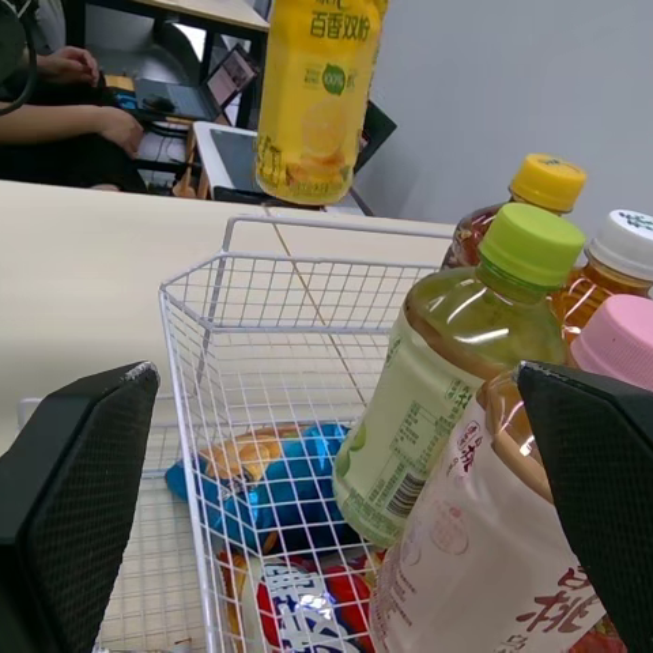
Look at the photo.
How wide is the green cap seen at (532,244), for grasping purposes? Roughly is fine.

1 inch

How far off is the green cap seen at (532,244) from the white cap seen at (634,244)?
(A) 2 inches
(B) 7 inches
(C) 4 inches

A

